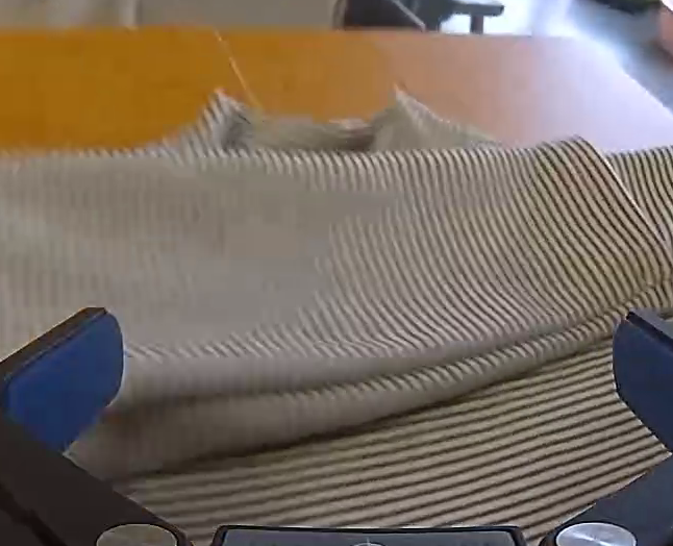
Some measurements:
What's the camera's distance to pixel (508, 502)?
~20.1 centimetres
Measure pixel (391, 214) to pixel (508, 502), straight line.
~10.0 centimetres
What's the range from the camera to pixel (28, 175)?
~21.7 centimetres
Now find how far pixel (221, 455) is from pixel (593, 262).
~14.3 centimetres
